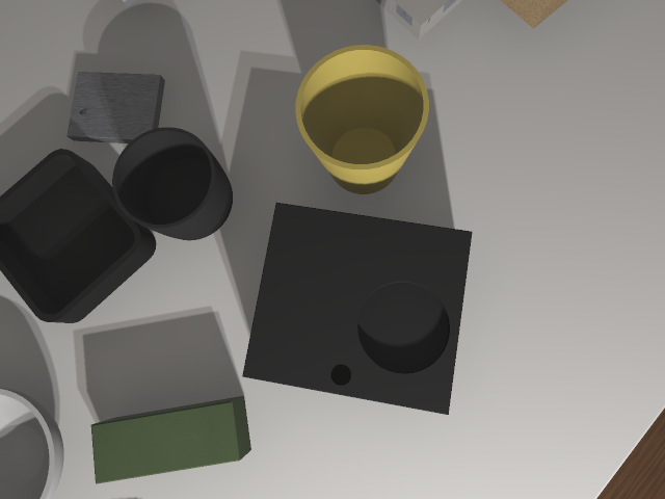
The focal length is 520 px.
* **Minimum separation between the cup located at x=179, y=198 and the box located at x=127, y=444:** 0.11 m
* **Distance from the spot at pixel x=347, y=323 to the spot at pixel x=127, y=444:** 0.15 m
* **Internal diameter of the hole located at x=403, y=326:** 0.05 m
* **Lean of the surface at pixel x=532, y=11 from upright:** 10°
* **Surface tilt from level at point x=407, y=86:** 82°
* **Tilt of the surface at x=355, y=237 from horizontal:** 0°
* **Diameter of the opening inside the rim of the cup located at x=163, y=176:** 0.06 m
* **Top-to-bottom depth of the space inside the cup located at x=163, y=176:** 0.04 m
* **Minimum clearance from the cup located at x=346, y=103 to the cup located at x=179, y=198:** 0.06 m
